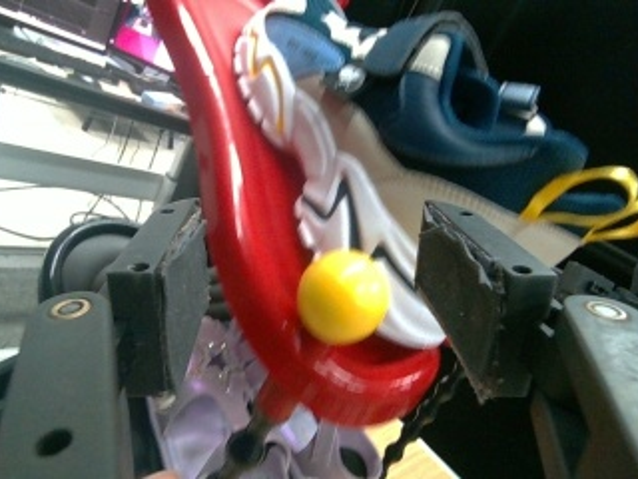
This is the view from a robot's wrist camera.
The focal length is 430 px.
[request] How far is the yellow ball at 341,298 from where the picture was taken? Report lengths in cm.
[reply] ~14.2cm
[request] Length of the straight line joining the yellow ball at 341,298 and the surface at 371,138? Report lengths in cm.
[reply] ~7.6cm
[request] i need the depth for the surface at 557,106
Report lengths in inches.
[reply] ~53.0in
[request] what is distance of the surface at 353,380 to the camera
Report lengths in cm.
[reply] ~16.1cm
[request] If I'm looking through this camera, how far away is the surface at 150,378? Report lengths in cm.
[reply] ~8.0cm
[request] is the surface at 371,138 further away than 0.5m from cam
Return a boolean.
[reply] False
